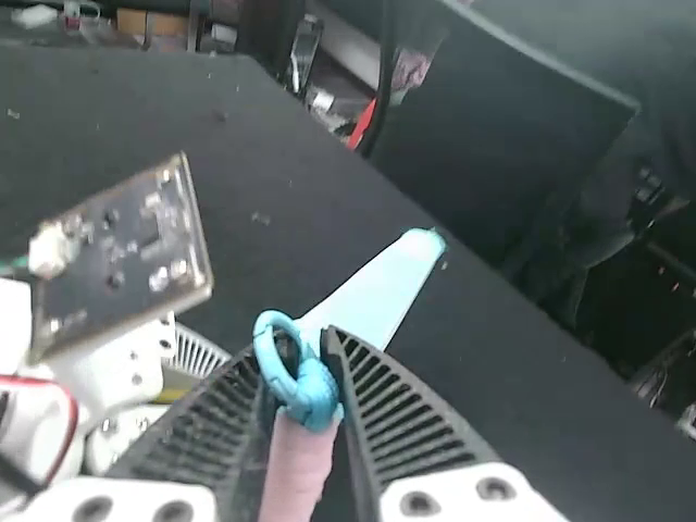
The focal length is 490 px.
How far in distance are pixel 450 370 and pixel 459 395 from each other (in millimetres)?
21

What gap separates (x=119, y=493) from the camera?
0.071m

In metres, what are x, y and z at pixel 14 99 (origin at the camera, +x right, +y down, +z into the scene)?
(-0.294, -0.139, 0.418)

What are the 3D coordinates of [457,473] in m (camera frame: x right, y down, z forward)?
(0.016, 0.034, 0.078)

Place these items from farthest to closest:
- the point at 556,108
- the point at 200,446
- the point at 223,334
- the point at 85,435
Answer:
the point at 556,108 → the point at 223,334 → the point at 85,435 → the point at 200,446

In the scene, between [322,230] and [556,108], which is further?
[556,108]

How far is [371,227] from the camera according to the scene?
47.0 cm

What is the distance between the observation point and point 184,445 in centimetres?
8.5

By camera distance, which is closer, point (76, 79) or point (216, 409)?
point (216, 409)

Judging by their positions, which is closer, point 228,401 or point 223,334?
point 228,401

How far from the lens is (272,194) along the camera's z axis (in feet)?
1.483

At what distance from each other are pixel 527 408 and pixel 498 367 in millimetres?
38

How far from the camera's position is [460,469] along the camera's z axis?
79mm

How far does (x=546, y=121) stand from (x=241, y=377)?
66.4cm

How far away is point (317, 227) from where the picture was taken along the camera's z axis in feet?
1.451

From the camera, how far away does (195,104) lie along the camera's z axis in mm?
506

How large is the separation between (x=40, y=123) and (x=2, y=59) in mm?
106

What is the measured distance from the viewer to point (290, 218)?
437 millimetres

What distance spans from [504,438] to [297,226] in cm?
23.7

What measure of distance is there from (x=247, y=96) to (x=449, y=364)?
1.228ft

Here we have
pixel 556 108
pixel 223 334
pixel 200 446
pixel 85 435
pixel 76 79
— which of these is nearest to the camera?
pixel 200 446

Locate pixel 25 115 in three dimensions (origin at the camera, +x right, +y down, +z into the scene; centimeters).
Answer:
(-27.7, -12.2, 40.9)

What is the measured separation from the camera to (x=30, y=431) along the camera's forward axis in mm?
121
